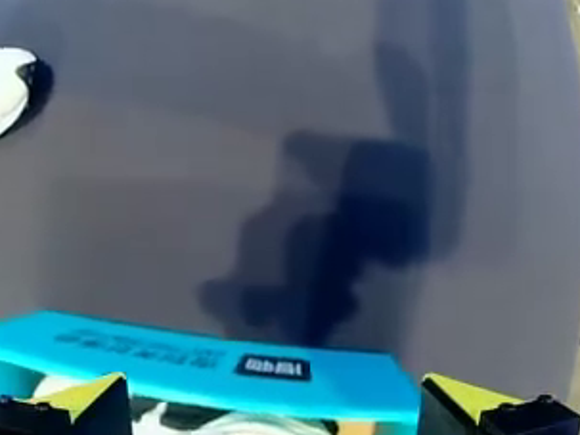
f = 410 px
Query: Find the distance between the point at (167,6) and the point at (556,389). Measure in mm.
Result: 610
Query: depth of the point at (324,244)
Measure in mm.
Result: 371
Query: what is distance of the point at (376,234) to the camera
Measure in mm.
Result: 371
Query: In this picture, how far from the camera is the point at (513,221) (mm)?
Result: 369
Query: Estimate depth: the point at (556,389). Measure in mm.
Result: 356
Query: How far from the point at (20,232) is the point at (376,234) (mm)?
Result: 378
